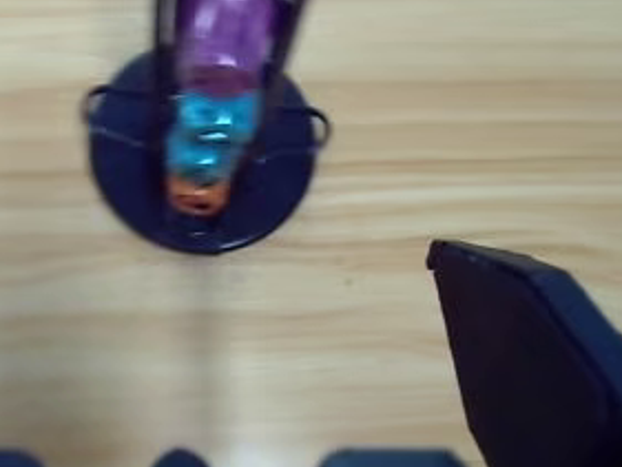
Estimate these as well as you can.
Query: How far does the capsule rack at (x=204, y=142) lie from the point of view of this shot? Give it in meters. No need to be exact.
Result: 0.23
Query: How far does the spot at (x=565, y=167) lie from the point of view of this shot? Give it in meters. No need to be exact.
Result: 0.36
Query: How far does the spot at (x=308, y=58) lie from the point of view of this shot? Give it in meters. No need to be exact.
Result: 0.35
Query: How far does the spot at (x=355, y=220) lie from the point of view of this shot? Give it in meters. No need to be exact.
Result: 0.33
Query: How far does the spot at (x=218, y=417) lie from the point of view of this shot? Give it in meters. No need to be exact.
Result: 0.28
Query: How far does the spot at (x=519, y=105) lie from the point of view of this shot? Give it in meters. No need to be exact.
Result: 0.37
